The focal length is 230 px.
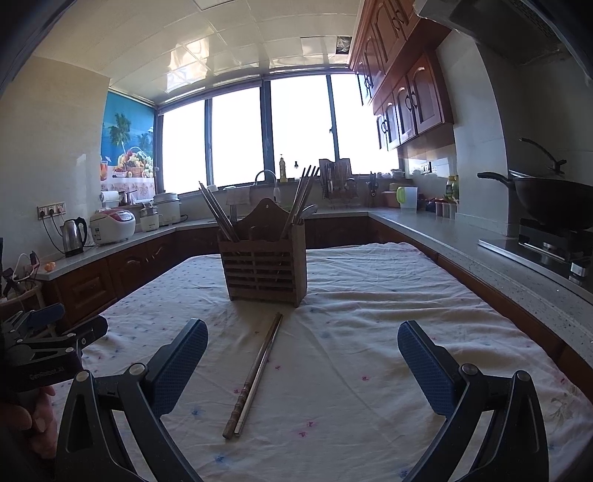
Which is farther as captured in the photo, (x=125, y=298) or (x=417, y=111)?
(x=417, y=111)

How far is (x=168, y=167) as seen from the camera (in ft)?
7.135

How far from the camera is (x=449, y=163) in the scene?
1160 millimetres

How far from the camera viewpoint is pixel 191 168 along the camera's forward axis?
2170 millimetres

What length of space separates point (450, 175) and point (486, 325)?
1.307m

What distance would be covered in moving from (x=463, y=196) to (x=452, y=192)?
352 millimetres

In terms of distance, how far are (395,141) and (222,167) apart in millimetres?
1690

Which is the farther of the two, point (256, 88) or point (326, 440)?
point (256, 88)

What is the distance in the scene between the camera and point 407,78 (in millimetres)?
933

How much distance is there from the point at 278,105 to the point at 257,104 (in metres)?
0.225

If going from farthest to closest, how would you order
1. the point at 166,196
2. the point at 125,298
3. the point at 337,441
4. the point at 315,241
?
the point at 166,196, the point at 315,241, the point at 125,298, the point at 337,441

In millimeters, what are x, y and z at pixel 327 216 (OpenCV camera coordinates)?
(172, -248, 1469)

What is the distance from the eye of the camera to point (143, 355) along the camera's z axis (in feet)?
0.793

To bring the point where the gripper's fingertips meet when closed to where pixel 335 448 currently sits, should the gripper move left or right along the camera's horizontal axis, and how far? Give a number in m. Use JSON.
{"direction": "right", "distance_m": 0.026}

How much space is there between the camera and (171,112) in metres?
2.000

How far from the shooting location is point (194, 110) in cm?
199.5

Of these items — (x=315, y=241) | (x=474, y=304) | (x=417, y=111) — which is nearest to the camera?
(x=474, y=304)

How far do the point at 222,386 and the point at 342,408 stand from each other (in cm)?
12.7

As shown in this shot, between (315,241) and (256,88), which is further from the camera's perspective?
(256,88)

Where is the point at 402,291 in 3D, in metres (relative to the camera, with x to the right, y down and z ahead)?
(0.191, 0.070, 0.397)

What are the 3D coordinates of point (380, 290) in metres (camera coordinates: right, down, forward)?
(0.150, 0.069, 0.415)

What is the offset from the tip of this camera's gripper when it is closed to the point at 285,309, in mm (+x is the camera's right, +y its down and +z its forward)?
(-28, 55, 248)

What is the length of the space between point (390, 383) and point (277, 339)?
159 mm

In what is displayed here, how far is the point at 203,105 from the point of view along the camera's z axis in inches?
77.89

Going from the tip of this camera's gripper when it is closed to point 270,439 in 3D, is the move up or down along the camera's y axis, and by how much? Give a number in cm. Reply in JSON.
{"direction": "down", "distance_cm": 11.7}

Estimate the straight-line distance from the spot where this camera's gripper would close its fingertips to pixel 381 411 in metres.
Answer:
0.131

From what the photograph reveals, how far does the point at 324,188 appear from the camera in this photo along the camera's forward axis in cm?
177.0
